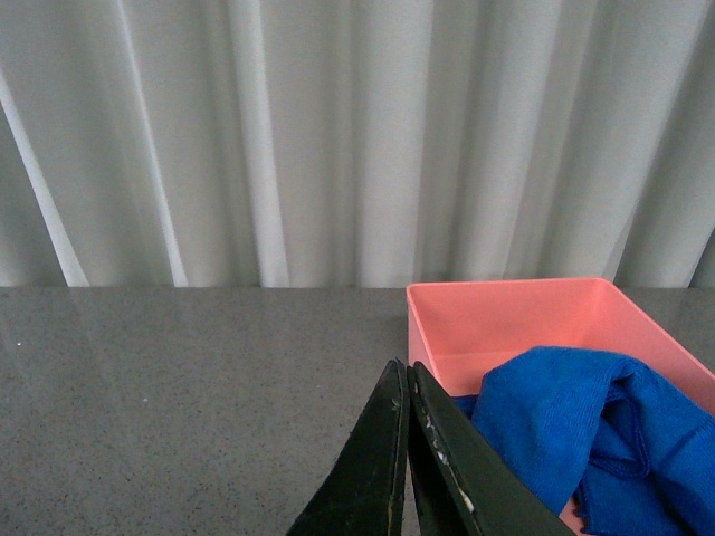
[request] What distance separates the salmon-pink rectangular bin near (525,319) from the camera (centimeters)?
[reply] It's 55 centimeters away.
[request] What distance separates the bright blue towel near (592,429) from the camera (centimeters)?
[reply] It's 34 centimeters away.
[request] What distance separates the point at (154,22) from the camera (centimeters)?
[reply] It's 51 centimeters away.
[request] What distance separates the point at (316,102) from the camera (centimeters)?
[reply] It's 58 centimeters away.
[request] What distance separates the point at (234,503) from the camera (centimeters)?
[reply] It's 39 centimeters away.
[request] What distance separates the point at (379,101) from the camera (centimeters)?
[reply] It's 57 centimeters away.
